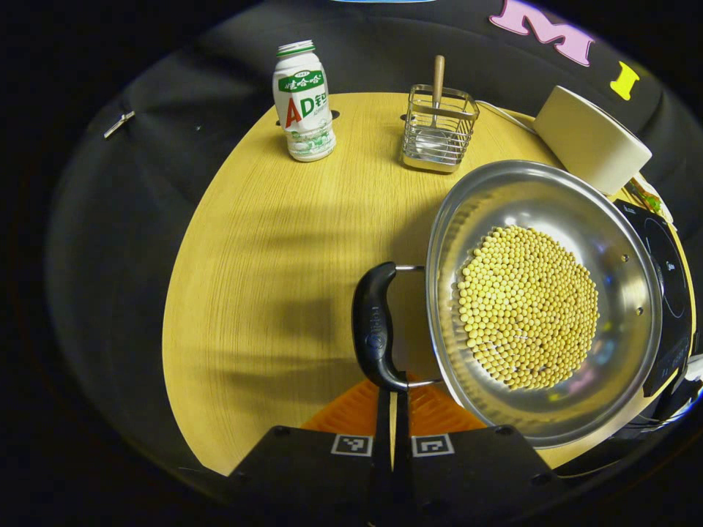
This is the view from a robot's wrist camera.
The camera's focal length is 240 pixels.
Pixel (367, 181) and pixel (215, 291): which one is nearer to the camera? It's pixel (215, 291).
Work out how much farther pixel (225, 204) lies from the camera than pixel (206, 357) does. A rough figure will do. Around 8 cm, I think.
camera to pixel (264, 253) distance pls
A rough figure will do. 22 cm or so.
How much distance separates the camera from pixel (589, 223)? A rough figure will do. 15 cm, roughly.
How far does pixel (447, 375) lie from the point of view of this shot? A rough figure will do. About 10 cm.
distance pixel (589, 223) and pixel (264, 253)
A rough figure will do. Somewhere around 35 cm.
